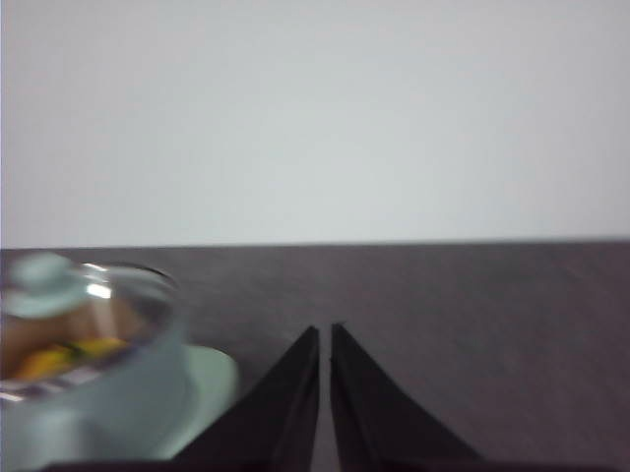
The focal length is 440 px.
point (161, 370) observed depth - 11.7in
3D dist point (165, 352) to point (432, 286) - 15.8in
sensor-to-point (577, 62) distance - 24.5in
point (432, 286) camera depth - 24.0in
